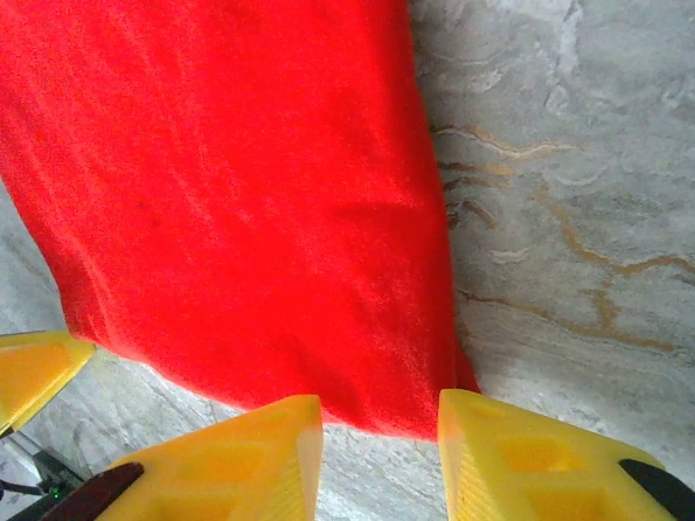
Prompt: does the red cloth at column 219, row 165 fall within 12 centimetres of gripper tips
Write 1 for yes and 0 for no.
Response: 1

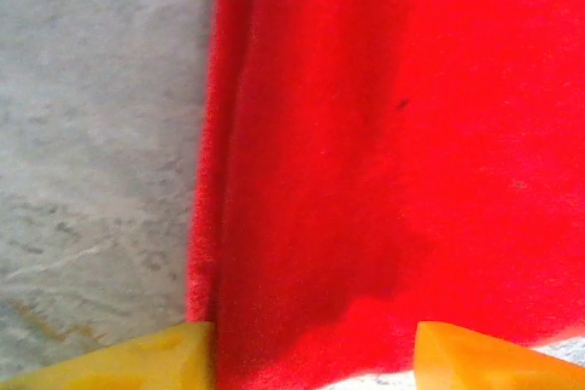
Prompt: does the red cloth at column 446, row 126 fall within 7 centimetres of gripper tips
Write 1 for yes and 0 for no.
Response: 1

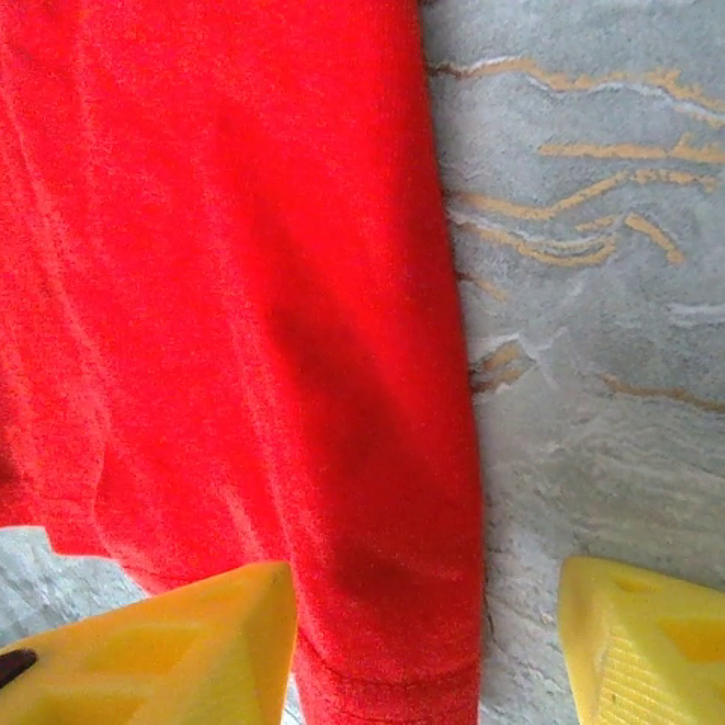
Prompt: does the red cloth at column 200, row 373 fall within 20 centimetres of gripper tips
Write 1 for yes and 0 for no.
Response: 1

